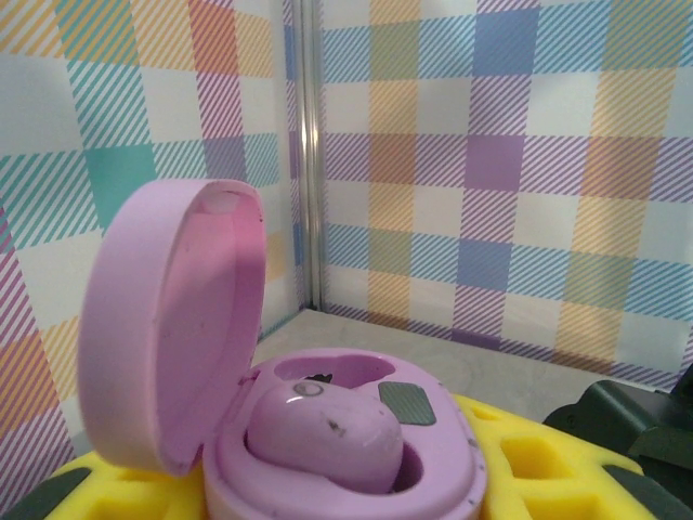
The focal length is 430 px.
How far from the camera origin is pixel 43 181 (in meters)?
0.42

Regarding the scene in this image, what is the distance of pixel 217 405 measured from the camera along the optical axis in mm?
75

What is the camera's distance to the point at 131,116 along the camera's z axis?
498 mm

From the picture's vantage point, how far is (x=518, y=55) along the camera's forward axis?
0.63 metres

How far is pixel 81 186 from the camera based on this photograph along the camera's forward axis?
0.46 metres

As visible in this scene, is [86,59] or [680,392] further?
[86,59]

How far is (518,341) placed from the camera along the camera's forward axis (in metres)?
0.76

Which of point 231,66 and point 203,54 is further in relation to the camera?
point 231,66

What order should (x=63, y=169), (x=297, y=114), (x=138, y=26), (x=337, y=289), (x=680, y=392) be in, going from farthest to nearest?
(x=337, y=289), (x=297, y=114), (x=138, y=26), (x=63, y=169), (x=680, y=392)

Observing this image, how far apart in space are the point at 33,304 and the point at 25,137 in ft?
0.54

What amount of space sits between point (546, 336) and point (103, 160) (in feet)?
2.35

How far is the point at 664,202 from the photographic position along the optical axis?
60.1 cm

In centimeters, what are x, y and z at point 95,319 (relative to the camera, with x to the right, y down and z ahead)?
(-2.9, 0.7, 5.0)

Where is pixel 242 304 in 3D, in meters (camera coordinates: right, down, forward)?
(-0.022, 0.010, 0.094)

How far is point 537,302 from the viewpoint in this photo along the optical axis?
0.72 meters

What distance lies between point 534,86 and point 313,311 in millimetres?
546

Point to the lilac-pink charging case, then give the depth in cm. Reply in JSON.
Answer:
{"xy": [447, 464], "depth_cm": 5.7}

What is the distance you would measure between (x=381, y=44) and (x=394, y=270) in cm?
40.3
